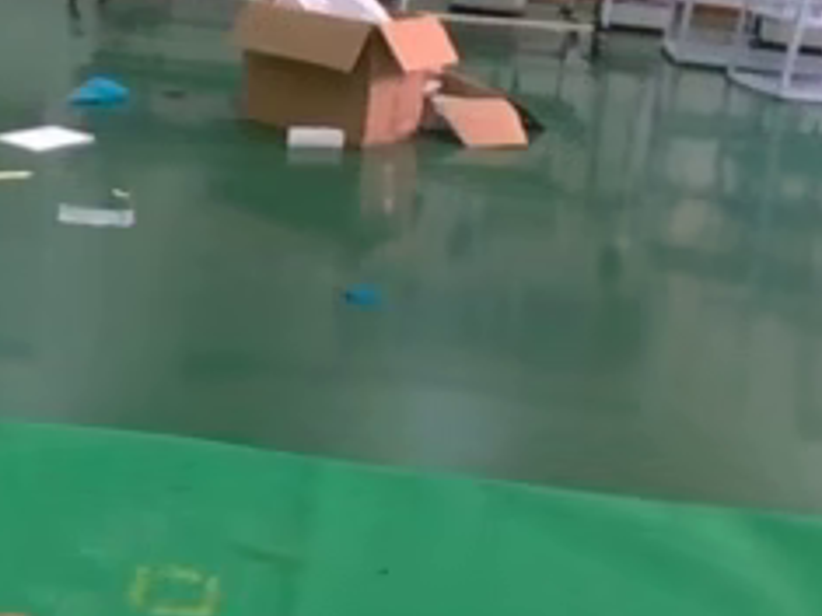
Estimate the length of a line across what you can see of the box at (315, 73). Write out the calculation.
Real size: about 58.6 cm
Opposite edges: (245, 66), (430, 86)
Apparent size = sqrt((430 - 245)^2 + (86 - 66)^2) = 186 px
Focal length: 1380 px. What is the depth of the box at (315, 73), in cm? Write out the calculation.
Depth = focal length * real size / apparent size = 1380 * 58.6 / 186 = 434.8 cm
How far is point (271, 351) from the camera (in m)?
2.875
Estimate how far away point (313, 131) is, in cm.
426.6
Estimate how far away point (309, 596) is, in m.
0.634
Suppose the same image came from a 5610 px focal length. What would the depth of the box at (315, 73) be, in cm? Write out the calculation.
Depth = focal length * real size / apparent size = 5610 * 58.6 / 186 = 1767.5 cm
